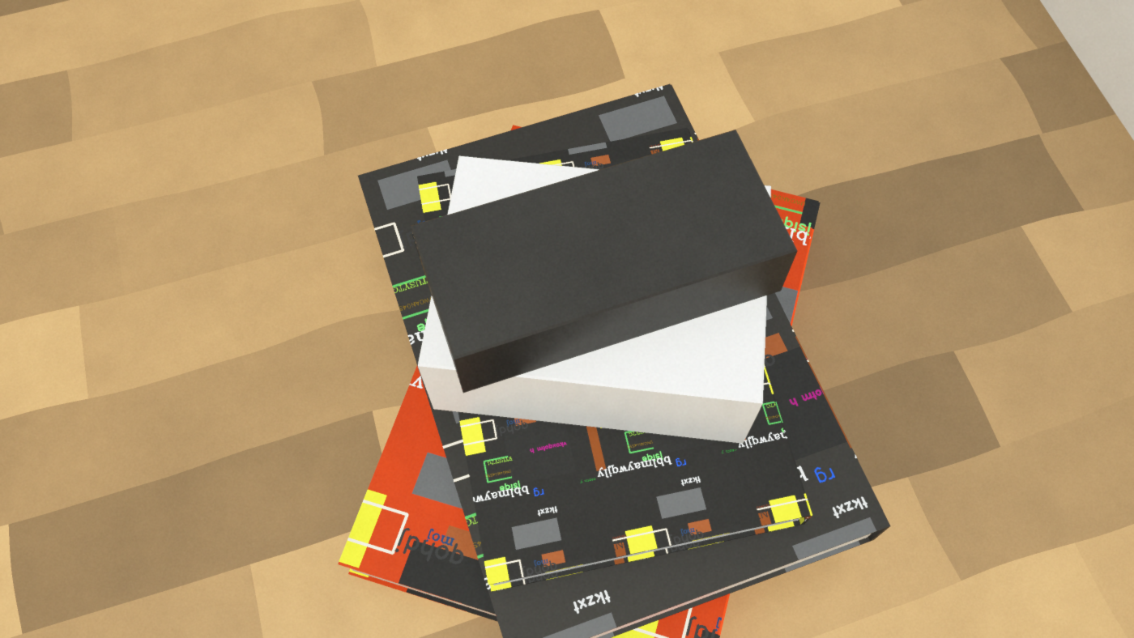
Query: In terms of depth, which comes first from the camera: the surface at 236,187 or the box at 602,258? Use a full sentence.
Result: Checking the surface at 236,187 against the box at 602,258, the one with less depth is the box at 602,258.
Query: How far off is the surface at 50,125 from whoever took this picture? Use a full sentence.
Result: The image puts the surface at 50,125 at a depth of 22.3 inches.
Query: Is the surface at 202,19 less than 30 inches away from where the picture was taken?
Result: yes
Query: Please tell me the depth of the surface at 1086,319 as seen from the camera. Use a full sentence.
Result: The surface at 1086,319 sits 20.1 inches from the camera.
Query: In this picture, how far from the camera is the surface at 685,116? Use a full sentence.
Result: The surface at 685,116 appears at a camera distance of 19.9 inches.
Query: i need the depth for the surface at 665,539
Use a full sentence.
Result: Looking through the camera, the surface at 665,539 is about 15.7 inches away.
